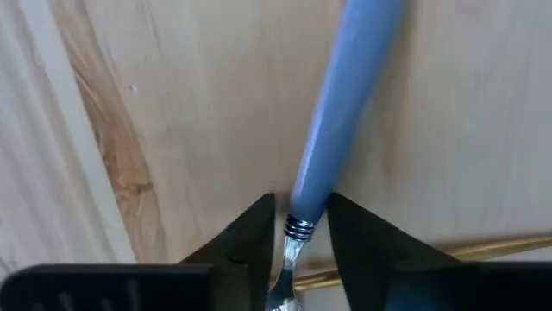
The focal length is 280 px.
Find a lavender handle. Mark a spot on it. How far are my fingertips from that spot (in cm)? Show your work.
Where the fingertips would meet: pixel (303, 206), depth ≈ 11.0 cm
Lavender handle: pixel (371, 16), depth ≈ 7.9 cm
Ahead = object depth − fingertip depth = 7.9 − 11.0 = -3.1 cm
Right of the fingertips ≈ 1.7 cm
Down from the fingertips ≈ -5.9 cm
Straight-line distance = √(ahead² + right² + down²) = √((-3.1)² + 1.7² + (-5.9)²) = 6.9 cm
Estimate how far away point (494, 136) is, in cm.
10.2
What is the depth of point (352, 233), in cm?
7.9
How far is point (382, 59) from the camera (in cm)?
8.6
